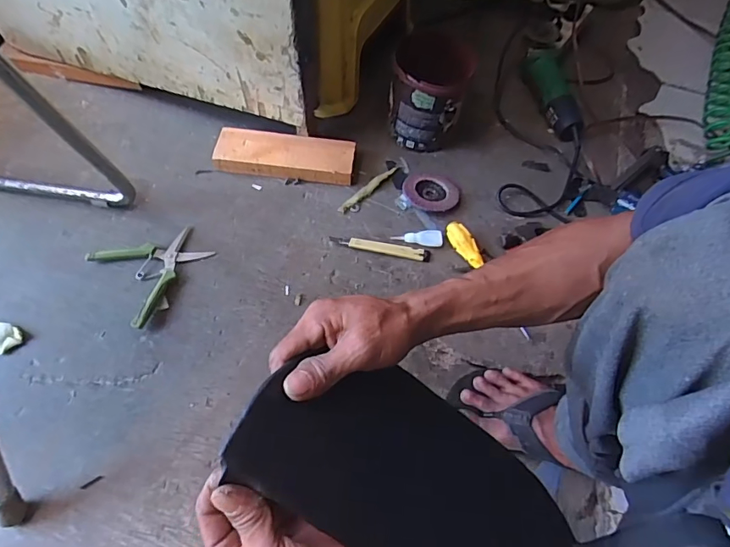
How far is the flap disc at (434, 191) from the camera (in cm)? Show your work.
Opposite edges: (402, 188), (460, 198)
Real size across the view ≈ 10.3 cm
Size in pixels = √((460 - 402)² + (198 - 188)²) = 59 px
Focal length ≈ 470 px
Distance from the camera = focal length · real size / size in pixels = 470 · 10.3 / 59 = 82.1 cm
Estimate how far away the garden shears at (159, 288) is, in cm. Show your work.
Opposite edges: (85, 259), (215, 252)
Real size across the view ≈ 19.7 cm
Size in pixels = √((215 - 85)² + (259 - 252)²) = 130 px
Distance from the camera = focal length · real size / size in pixels = 470 · 19.7 / 130 = 71.2 cm
